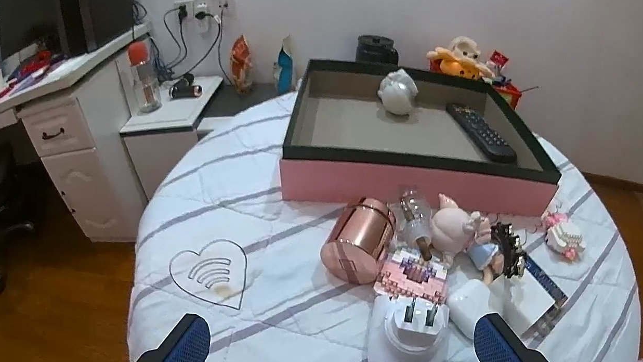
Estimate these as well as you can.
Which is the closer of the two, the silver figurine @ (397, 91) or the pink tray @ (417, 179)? the pink tray
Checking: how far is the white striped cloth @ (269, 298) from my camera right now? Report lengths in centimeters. 22.9 centimeters
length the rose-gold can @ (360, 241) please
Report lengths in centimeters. 6.7 centimeters
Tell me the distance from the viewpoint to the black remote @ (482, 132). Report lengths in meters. 0.386 meters
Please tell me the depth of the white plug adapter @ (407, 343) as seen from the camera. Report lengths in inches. 6.8 inches
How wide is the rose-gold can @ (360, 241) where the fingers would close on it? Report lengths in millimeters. 43 millimeters
